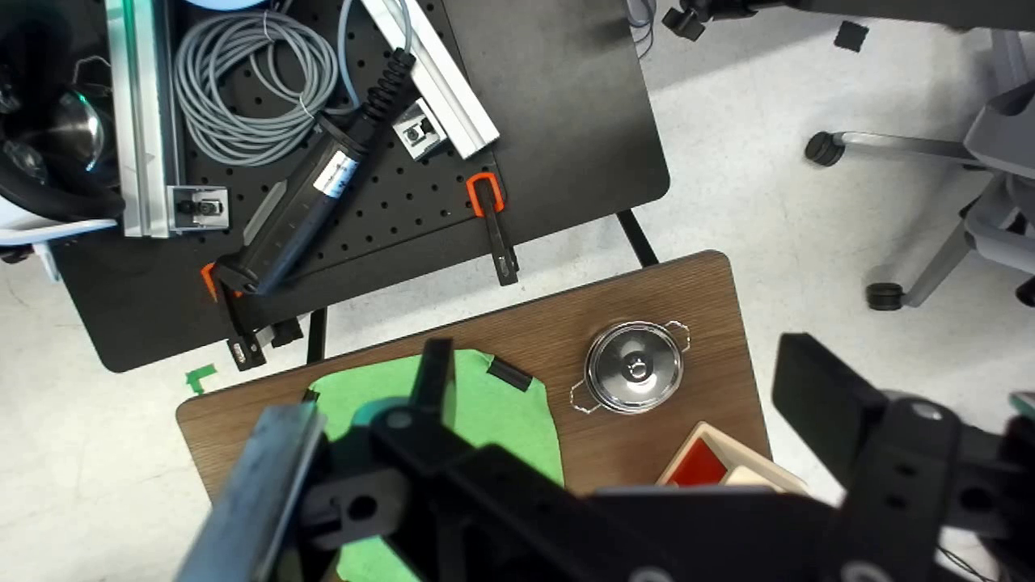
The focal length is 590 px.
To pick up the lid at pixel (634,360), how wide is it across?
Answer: 0.102 metres.
